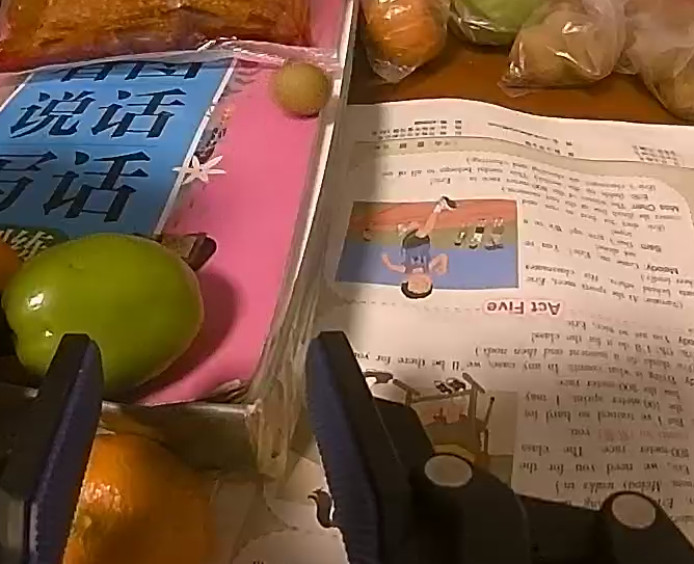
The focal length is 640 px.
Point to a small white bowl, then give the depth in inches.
I can't find the small white bowl in this picture.
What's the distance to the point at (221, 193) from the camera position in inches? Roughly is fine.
Around 9 inches
